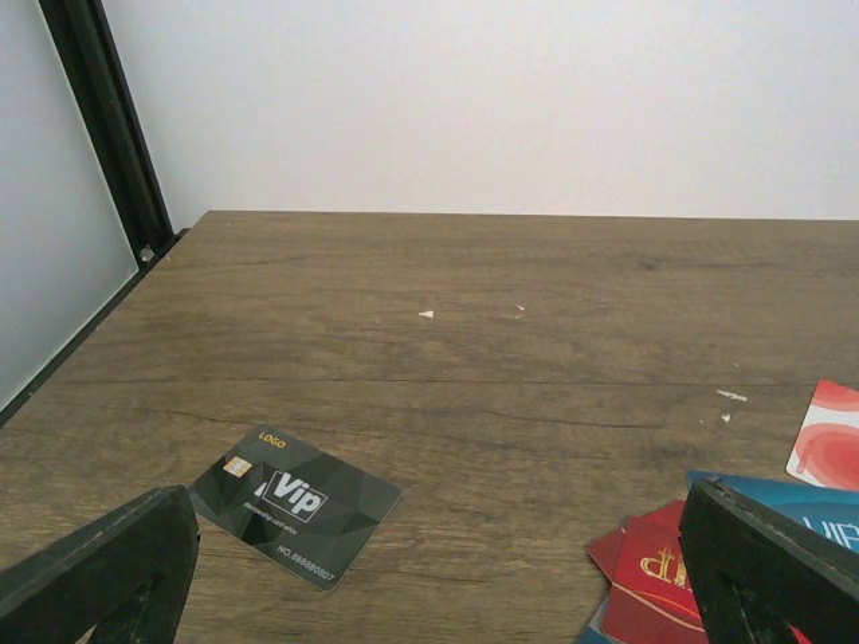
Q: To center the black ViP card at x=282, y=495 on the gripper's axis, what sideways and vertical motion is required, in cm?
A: 6.8 centimeters left, 9.4 centimeters down
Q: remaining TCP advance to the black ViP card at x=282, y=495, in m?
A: 0.107 meters
